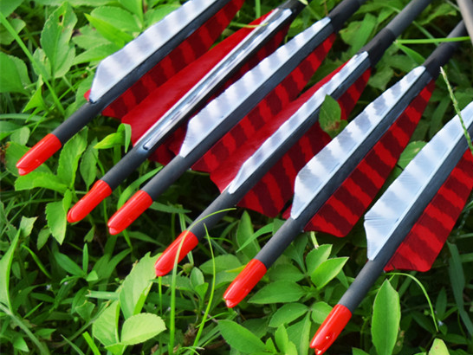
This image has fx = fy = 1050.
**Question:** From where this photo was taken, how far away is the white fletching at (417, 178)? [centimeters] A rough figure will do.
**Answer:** It's about 48 cm away.

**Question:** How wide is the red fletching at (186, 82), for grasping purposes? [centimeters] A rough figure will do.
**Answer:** Best guess: 2 cm.

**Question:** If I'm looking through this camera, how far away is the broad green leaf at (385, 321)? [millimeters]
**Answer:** Its depth is about 448 mm.

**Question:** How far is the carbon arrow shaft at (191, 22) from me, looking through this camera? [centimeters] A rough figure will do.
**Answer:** The camera is 52 cm from the carbon arrow shaft at (191, 22).

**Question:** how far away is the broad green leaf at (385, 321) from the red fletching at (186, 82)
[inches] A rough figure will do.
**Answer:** Straight line: 6 in.

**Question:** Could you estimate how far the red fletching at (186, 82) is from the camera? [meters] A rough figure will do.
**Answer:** Depth: 0.51 m.

